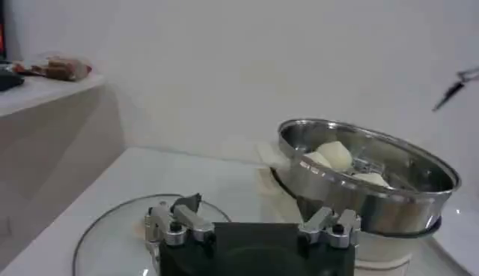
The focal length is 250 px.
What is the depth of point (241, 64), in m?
0.668
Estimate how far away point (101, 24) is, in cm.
65.1
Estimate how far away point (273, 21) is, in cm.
62.0
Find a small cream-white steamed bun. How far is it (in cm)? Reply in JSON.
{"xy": [333, 151], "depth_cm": 49.6}
